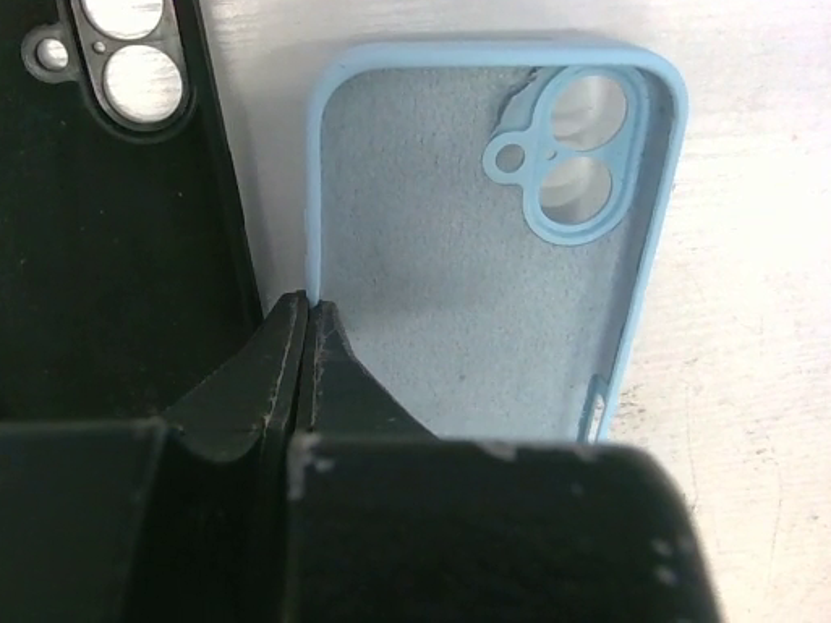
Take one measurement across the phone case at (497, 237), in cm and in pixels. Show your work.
True size ≈ 8.4 cm
Endpoints: (308, 234), (656, 240)
Size in pixels = √((656 − 308)² + (240 − 234)²) = 348 px
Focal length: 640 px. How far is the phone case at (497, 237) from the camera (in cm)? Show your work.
Depth = focal length × true size / size in pixels = 640 × 8.4 / 348 = 15.4 cm
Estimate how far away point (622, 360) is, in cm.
16.7
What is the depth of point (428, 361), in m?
0.169
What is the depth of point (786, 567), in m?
0.217
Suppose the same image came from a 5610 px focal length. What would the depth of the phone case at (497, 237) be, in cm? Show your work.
Depth = focal length × true size / size in pixels = 5610 × 8.4 / 348 = 135.4 cm
